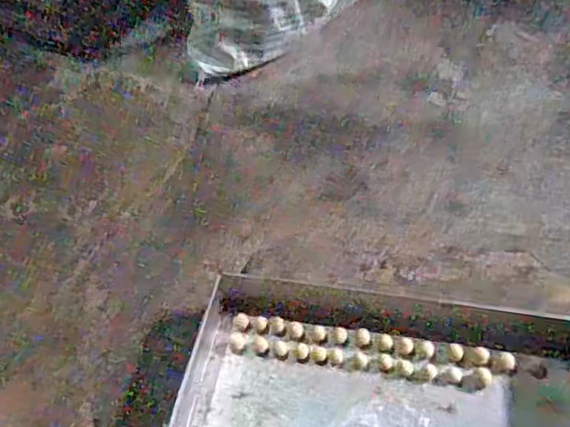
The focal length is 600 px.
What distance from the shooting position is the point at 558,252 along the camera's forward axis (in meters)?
0.873

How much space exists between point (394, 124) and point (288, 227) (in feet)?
0.935

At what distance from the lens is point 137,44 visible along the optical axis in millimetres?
1156

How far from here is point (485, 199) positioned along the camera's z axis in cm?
94.6

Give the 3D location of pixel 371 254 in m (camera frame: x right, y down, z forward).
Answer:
(0.126, 0.060, 0.893)

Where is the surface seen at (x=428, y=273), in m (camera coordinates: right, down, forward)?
(0.199, 0.083, 0.853)

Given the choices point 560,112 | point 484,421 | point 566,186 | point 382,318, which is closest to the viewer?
point 484,421

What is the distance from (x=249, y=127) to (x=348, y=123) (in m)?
0.177

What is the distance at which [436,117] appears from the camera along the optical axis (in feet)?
3.442

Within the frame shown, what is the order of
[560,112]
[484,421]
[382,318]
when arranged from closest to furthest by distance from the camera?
[484,421] < [382,318] < [560,112]

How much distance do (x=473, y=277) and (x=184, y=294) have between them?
0.404 meters

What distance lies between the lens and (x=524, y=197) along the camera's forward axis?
0.949 m

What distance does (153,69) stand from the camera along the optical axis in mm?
1180

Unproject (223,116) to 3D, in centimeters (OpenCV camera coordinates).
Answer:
(-11.3, -17.7, 109.3)

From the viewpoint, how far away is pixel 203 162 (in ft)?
3.359

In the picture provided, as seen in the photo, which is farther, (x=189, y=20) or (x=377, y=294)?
(x=189, y=20)

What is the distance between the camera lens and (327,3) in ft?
3.775

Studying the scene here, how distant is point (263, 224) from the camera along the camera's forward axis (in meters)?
0.946

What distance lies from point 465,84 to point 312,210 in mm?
388

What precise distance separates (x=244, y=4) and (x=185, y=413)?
2.458ft

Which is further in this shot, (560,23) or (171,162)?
(560,23)

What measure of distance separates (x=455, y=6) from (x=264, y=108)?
46.0 centimetres

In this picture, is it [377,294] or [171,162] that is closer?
[377,294]
